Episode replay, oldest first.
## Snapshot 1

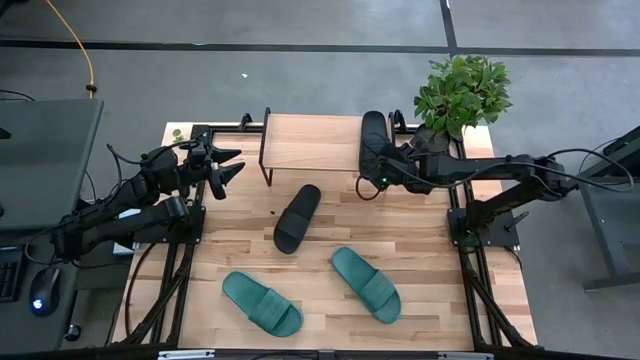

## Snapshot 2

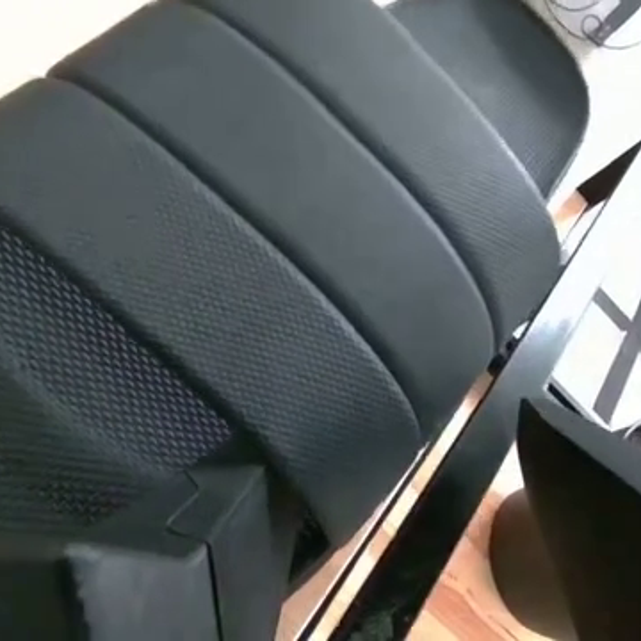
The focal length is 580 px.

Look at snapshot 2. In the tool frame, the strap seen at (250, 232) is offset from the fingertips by 1.1 inches left, 1.4 inches up and 0.2 inches back.
